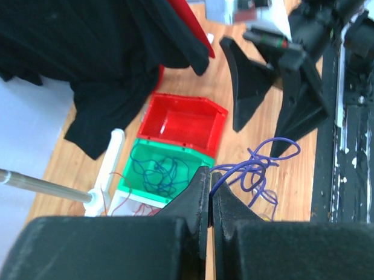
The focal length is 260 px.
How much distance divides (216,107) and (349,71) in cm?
31.4

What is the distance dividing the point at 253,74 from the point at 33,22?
0.424m

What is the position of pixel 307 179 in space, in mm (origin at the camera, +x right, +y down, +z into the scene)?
(251, 82, 519)

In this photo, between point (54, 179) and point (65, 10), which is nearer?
point (65, 10)

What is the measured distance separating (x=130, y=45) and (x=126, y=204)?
1.110 ft

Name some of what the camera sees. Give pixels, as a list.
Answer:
- blue-purple cable (256, 166)

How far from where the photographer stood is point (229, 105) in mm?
643

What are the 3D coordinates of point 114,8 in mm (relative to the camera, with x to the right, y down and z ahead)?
(-117, -217, 440)

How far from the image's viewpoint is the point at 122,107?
2.328 ft

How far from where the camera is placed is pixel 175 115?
0.683m

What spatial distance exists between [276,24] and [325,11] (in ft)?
0.223

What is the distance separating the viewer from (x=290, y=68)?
218mm

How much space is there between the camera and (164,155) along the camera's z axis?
25.16 inches

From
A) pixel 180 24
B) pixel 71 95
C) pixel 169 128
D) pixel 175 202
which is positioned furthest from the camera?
pixel 71 95

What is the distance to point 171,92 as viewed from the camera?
28.26 inches

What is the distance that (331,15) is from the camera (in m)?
0.252

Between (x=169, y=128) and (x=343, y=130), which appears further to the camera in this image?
(x=169, y=128)

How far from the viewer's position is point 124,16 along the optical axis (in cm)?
45.4
